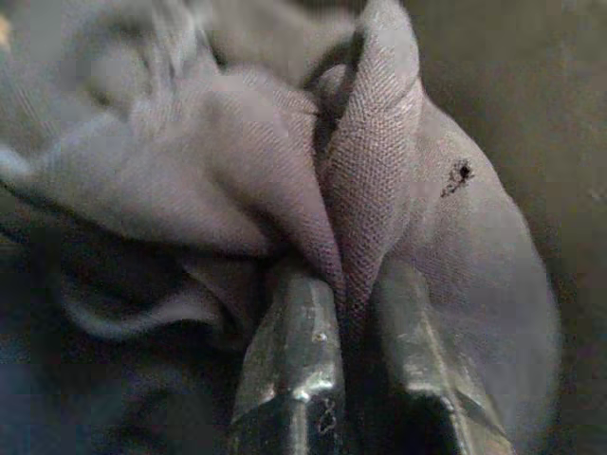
Find which of point (x=234, y=175) and point (x=492, y=188) lies farther from the camera.
[A] point (x=492, y=188)
[B] point (x=234, y=175)
[A] point (x=492, y=188)
So how far is the black garment near (x=379, y=190) from point (x=174, y=281)?
[A] 2.9 inches
[B] 1.9 inches
[B] 1.9 inches
I'm trying to figure out if point (x=432, y=324) or point (x=119, y=382) is closer to the camera. Which?
[A] point (x=432, y=324)
[B] point (x=119, y=382)
[A] point (x=432, y=324)
Distance of the black garment near (x=379, y=190) from the lens?
[A] 1.3 inches
[B] 2.7 inches
[B] 2.7 inches
the depth at point (x=174, y=281)?
[A] 3.4 inches
[B] 2.2 inches
[A] 3.4 inches
Along the viewing direction, how far away is point (x=405, y=100)?
[A] 4.7 inches
[B] 3.0 inches
[B] 3.0 inches
Compute the depth of point (x=352, y=97) in camera coordinates.
[A] 1.7 inches
[B] 2.8 inches
[B] 2.8 inches
How far does point (x=432, y=324) sit from point (x=405, y=100)?
[A] 0.8 inches
[B] 2.4 inches
[C] 1.7 inches
[D] 1.2 inches
[C] 1.7 inches
